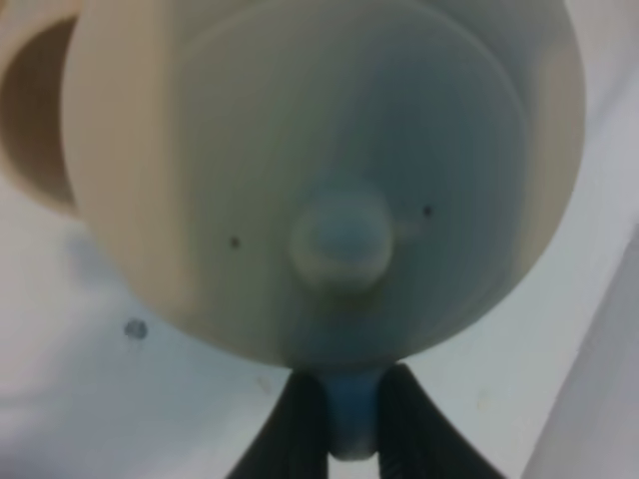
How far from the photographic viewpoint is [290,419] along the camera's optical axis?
0.311 ft

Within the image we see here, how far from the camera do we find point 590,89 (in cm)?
28.2

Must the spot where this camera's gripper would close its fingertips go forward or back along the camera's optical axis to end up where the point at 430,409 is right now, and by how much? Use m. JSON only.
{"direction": "back", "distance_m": 0.023}

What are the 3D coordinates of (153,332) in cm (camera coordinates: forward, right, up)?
(23.7, -6.6, -3.6)

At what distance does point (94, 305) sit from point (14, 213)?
1.78 inches

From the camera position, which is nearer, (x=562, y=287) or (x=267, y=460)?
(x=267, y=460)

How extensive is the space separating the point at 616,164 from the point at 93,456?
286 millimetres

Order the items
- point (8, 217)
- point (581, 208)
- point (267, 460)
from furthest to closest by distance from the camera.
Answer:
point (581, 208) → point (8, 217) → point (267, 460)

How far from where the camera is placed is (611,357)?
41.6 cm

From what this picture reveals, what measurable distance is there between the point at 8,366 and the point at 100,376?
3.3 centimetres

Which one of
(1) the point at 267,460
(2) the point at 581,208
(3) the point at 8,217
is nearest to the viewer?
(1) the point at 267,460

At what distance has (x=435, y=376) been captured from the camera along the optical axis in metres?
0.340

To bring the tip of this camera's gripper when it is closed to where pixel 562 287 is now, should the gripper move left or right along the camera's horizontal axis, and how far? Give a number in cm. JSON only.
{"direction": "right", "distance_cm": 13.7}

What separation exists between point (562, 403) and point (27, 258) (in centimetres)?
35.6

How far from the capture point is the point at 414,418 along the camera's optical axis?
0.094 m

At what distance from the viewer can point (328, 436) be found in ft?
0.356

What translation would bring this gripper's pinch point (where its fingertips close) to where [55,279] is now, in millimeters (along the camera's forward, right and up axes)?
(88, -93, 17)

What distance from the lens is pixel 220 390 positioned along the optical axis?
0.878 ft

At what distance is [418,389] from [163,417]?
0.185m

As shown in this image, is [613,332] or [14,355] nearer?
[14,355]

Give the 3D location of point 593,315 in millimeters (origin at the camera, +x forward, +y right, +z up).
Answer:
(385, 170, -47)

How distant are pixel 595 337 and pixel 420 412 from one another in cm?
34.4

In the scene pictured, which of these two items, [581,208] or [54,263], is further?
[581,208]

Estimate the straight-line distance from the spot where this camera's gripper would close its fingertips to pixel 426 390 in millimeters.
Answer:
236

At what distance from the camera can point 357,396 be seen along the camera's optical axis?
10.7 cm

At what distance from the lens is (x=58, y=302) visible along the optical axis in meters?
0.213

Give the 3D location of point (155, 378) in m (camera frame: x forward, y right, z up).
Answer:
(0.249, -0.068, -0.056)
